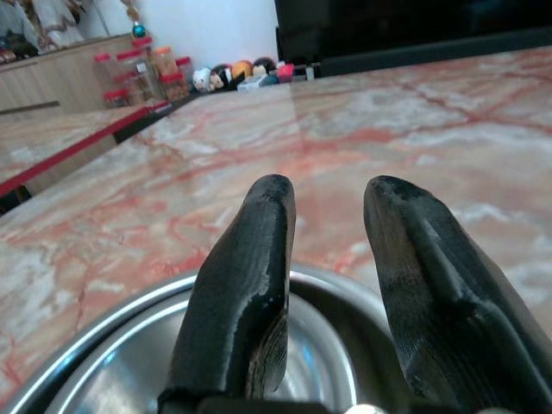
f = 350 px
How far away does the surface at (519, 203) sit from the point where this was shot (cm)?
The surface at (519, 203) sits about 25.6 centimeters away.
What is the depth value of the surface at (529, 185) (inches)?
Its depth is about 10.7 inches.
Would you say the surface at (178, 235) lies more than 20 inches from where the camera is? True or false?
false
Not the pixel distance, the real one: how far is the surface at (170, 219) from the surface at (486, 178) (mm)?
My estimate is 293 millimeters.
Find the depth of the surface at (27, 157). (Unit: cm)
The depth is 73.1 centimeters.
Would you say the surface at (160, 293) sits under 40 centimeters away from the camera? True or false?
true
